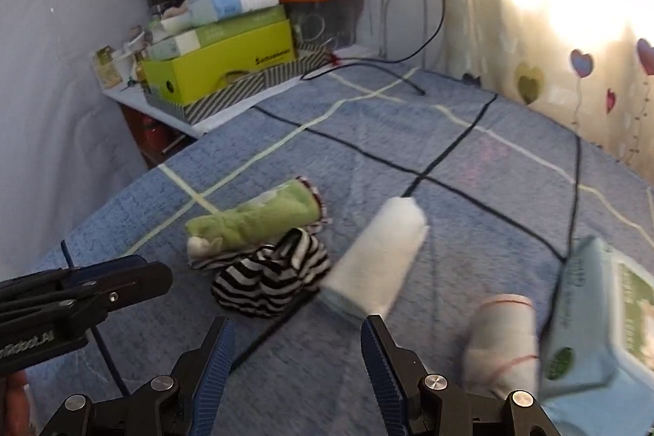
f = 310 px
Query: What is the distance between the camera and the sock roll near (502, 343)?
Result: 133 millimetres.
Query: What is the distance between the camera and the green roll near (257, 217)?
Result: 222 millimetres.
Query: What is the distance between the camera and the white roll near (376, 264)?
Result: 203 millimetres.
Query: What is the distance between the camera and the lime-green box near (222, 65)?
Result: 457 millimetres.
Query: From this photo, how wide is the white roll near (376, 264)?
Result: Looks like 45 millimetres.
